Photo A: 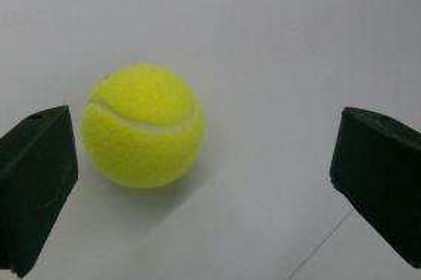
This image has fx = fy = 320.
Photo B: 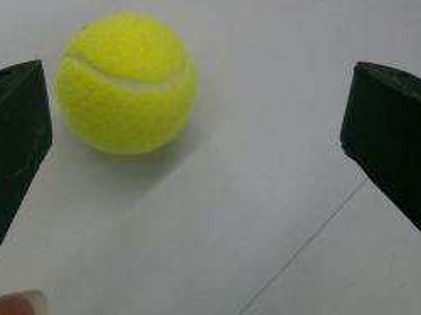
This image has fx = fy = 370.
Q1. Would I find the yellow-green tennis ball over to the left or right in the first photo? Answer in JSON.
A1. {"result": "left"}

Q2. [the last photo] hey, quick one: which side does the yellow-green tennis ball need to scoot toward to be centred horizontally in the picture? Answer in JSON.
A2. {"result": "right"}

